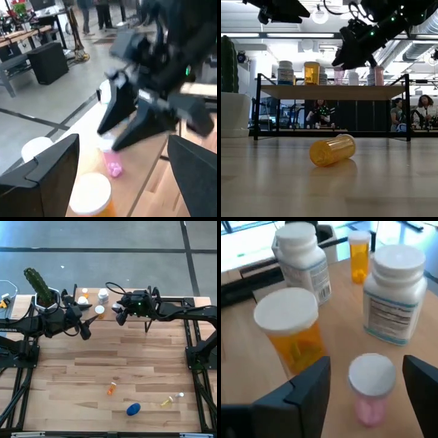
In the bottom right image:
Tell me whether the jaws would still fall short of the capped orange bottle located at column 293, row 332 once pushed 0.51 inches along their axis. Yes
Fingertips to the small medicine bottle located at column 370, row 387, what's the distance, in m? Around 0.014 metres
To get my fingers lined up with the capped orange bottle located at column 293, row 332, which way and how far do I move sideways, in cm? Left: 4.9 centimetres
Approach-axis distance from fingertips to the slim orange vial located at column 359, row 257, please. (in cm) Around 15.9 centimetres
